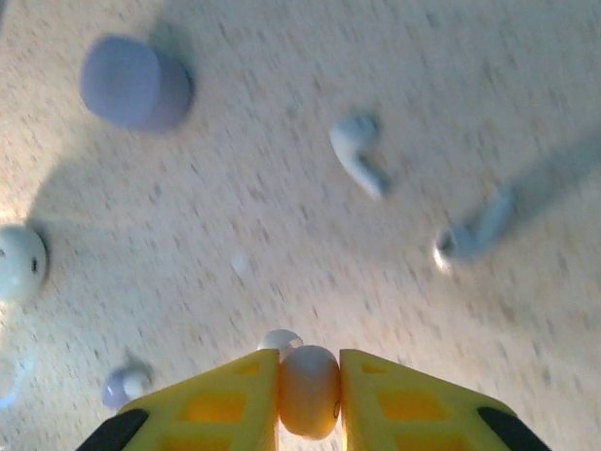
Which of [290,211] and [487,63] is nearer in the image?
[487,63]

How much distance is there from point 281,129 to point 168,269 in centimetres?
9.2

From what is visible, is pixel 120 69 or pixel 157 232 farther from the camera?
pixel 157 232

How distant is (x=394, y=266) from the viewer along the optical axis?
0.140 meters

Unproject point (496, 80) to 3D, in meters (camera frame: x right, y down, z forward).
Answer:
(0.065, -0.048, 0.126)

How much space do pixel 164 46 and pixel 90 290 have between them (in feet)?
0.477

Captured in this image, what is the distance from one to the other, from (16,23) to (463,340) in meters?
0.346

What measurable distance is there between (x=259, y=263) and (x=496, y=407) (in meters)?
0.118

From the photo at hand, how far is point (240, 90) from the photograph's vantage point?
17.6 cm

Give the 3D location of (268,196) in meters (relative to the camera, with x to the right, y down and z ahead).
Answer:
(-0.014, -0.013, 0.167)

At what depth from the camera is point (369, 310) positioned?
0.474 feet

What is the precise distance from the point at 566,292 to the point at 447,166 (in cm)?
5.4

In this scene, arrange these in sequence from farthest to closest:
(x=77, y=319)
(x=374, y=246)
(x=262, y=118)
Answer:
(x=77, y=319)
(x=262, y=118)
(x=374, y=246)

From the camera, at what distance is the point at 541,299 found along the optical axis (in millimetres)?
118

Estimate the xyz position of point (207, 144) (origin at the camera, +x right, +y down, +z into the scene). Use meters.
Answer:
(-0.045, -0.039, 0.184)

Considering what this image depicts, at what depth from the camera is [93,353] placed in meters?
0.222

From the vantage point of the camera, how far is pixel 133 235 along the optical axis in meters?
0.208

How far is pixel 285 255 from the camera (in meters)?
0.162

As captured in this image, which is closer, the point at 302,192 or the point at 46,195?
the point at 302,192

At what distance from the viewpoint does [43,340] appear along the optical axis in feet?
0.812

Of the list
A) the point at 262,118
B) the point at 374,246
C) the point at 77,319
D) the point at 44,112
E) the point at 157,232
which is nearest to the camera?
the point at 374,246

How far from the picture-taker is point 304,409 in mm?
84

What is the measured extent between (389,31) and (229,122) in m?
0.079
